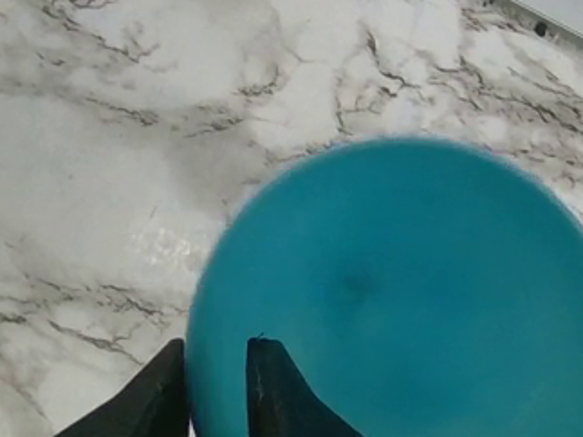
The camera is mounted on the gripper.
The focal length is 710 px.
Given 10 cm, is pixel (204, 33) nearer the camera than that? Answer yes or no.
No.
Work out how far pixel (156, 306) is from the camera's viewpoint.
Estimated at 29.5 cm.
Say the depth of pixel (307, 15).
Approximately 30.4 cm.
